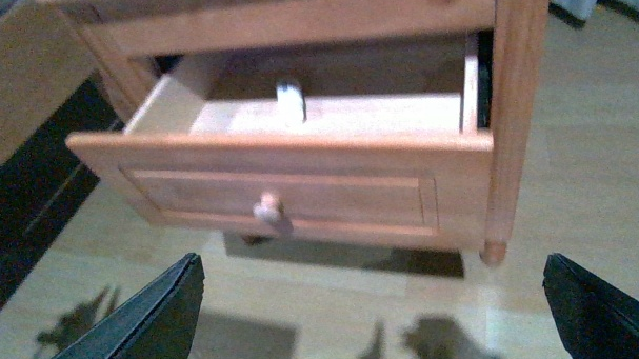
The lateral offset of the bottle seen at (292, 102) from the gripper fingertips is sixty millimetres to the left.
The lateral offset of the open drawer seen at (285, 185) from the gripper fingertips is fifty-five millimetres to the left.
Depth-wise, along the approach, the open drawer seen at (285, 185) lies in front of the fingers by two hundred forty-four millimetres.
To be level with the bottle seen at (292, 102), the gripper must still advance three hundred seventy-one millimetres.
